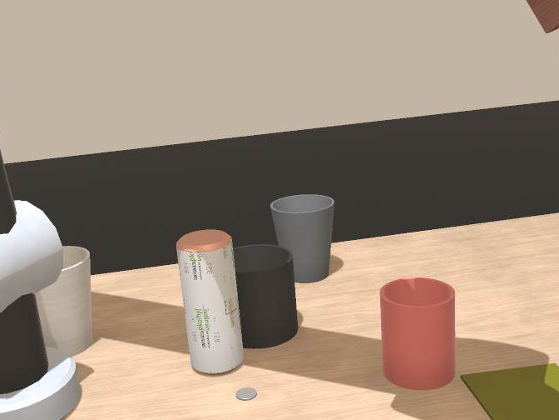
Question: How far apart, point to point, are the coin at (246, 393) and the spot at (215, 262)?
Answer: They're about 0.123 meters apart.

Question: From the camera's point of view, how much farther is the mug at (265, 295) than the spot at (17, 222)?
Answer: That's about 0.113 meters.

Question: closer one? the spot at (546, 25) / the coin at (246, 393)
Answer: The spot at (546, 25), it seems.

